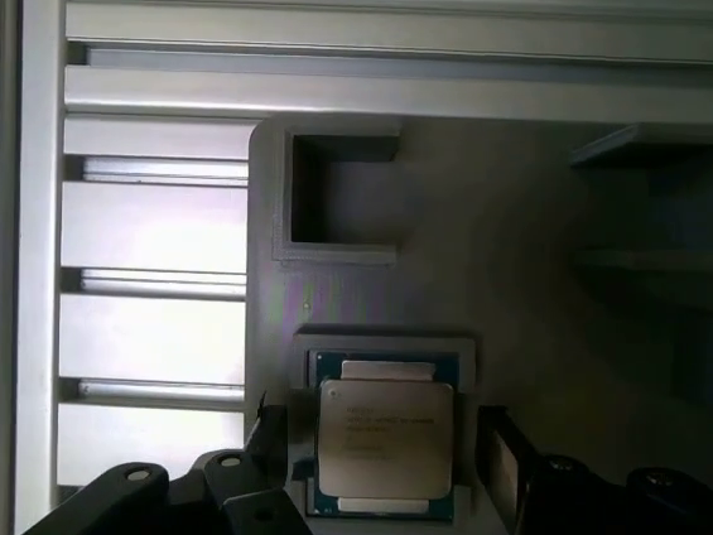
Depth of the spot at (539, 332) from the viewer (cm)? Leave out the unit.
16.9
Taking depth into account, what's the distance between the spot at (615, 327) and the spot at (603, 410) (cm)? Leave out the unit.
2.9
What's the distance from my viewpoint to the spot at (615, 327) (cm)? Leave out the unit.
17.0
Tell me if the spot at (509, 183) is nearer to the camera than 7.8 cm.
no
